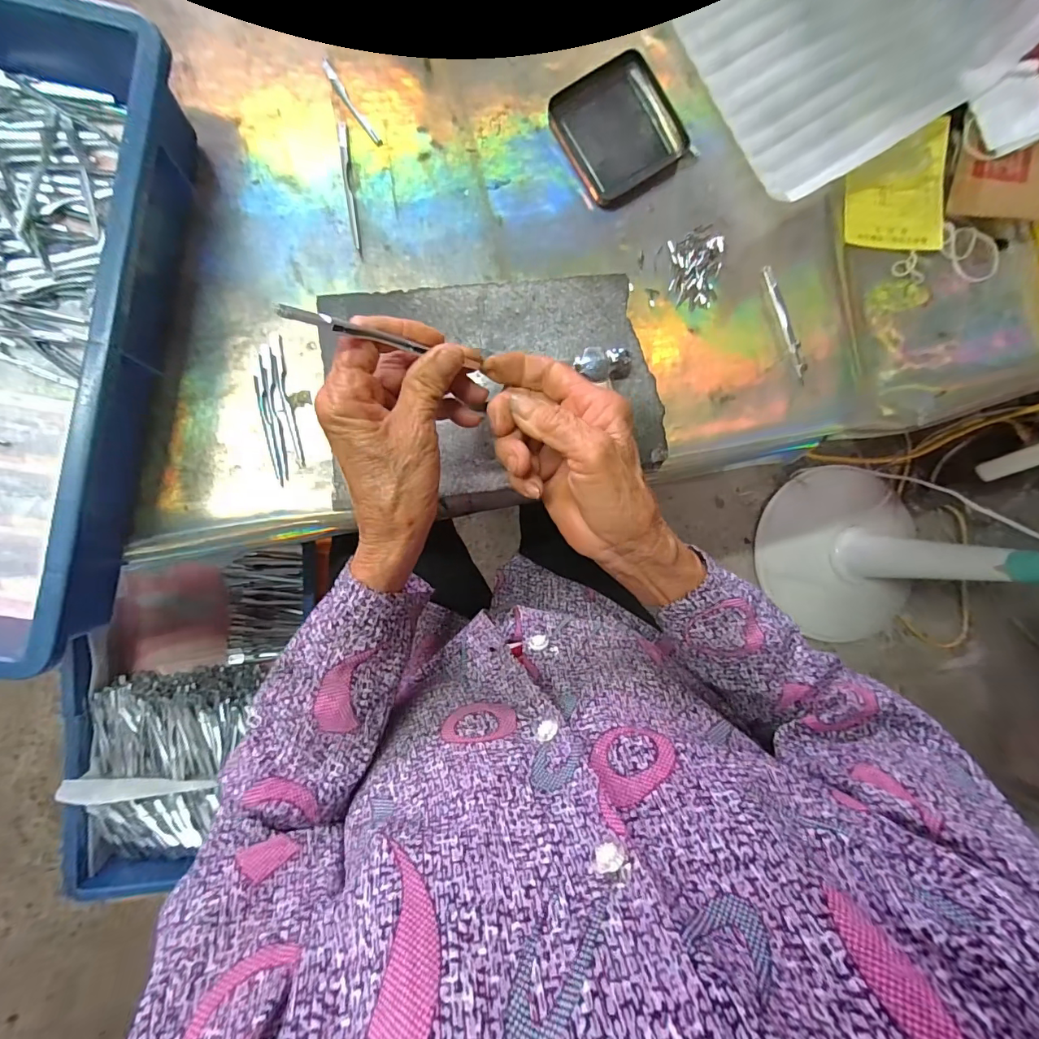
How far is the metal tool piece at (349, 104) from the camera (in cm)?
38.4
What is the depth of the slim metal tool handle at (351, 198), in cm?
38.1
